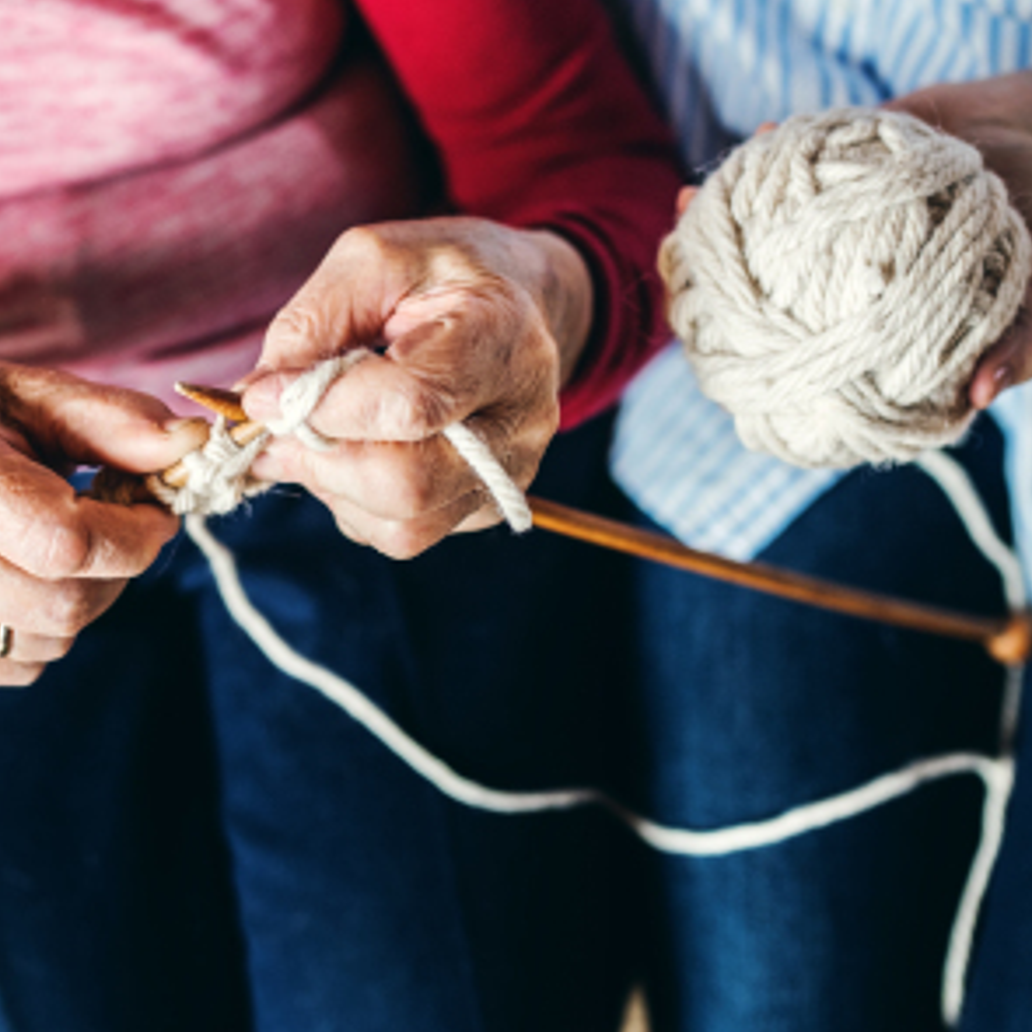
The camera is separated from the surface at (x=295, y=596) by 574 millimetres.
From the viewpoint of this photo, the ball of yarn at (x=848, y=285) is 438 millimetres away.
The Euclidean distance from the surface at (x=732, y=313) to the ball of yarn at (x=848, y=285) measures 38 millimetres.
In this image, the depth of the surface at (x=348, y=963) is roughly 567 millimetres.
Relative to the camera, the surface at (x=732, y=313) sits at a depth of 463 millimetres.
The depth of the surface at (x=725, y=921) is 599 millimetres.
Taking depth into account, the surface at (x=725, y=921) and the surface at (x=295, y=596) are 219 millimetres apart.
